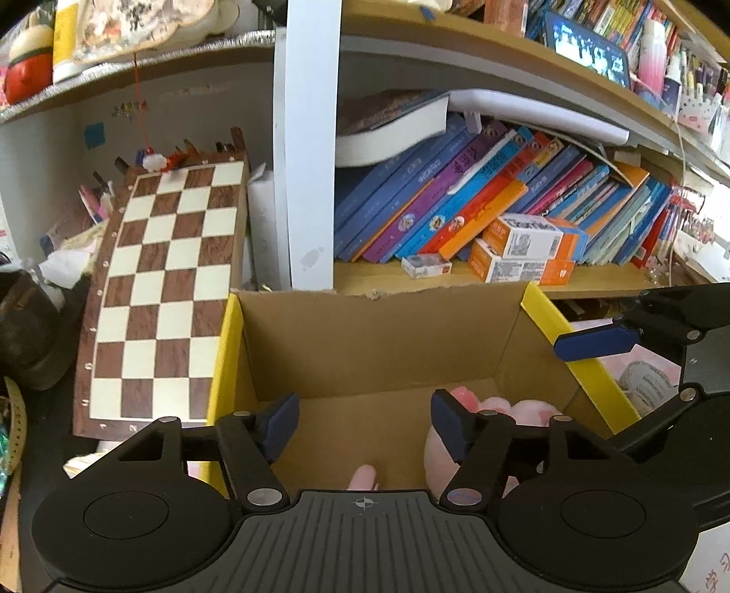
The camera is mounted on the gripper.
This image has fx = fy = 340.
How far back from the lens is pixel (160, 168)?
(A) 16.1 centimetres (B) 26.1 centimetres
(B)
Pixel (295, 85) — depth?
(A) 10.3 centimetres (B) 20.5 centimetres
(B)
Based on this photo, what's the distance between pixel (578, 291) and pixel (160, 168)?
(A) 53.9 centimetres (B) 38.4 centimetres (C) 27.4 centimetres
(A)
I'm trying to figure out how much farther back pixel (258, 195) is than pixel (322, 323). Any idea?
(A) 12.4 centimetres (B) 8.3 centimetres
(B)
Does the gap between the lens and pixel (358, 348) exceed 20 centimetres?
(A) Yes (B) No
(A)
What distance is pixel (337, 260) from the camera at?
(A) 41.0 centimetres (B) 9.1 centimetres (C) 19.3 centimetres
(A)
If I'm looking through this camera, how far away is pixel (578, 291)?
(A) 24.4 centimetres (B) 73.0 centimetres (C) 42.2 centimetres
(C)
